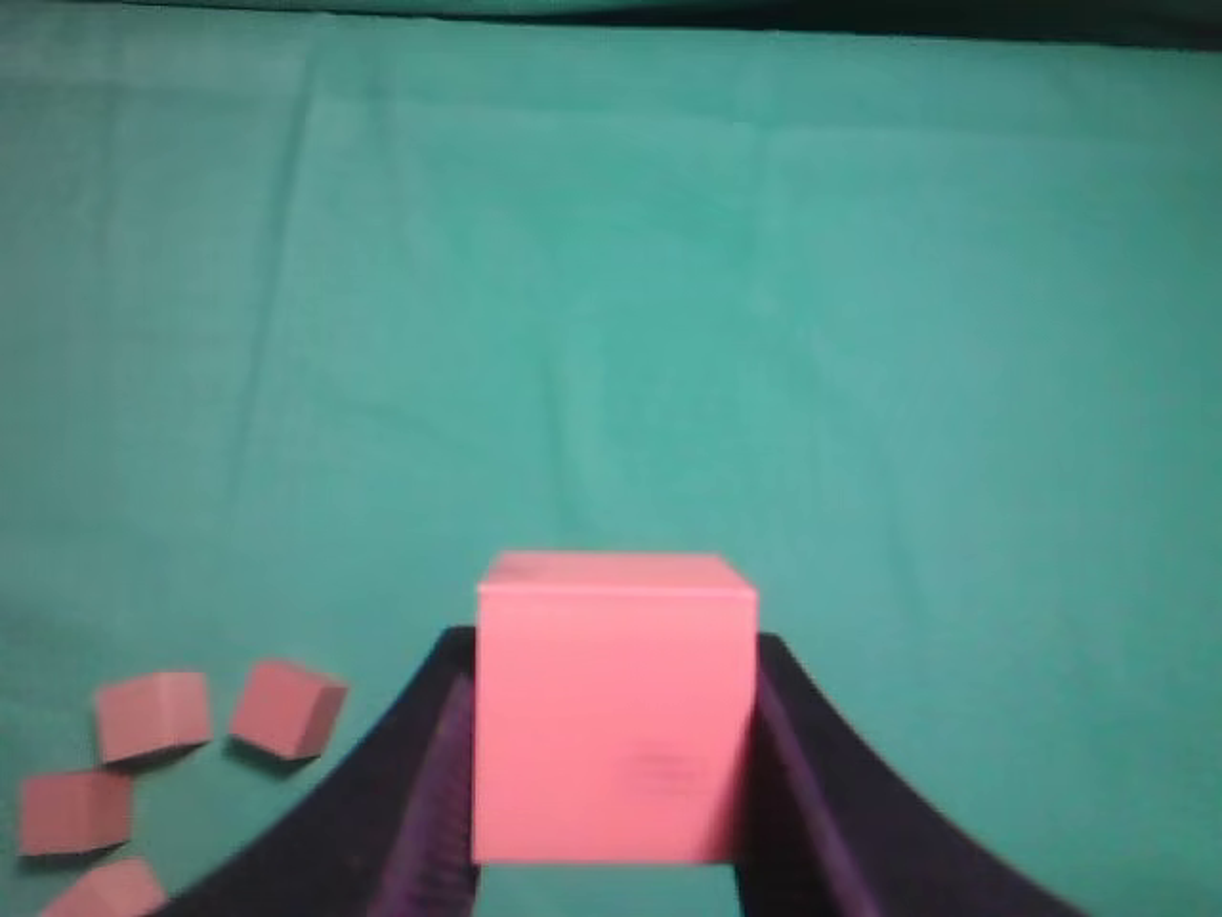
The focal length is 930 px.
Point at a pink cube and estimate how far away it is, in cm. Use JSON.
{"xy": [613, 658], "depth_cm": 10.0}
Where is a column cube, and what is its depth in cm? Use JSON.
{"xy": [117, 889], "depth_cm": 37.3}
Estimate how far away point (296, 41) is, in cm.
49.1
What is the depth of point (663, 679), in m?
0.100
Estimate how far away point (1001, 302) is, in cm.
40.2
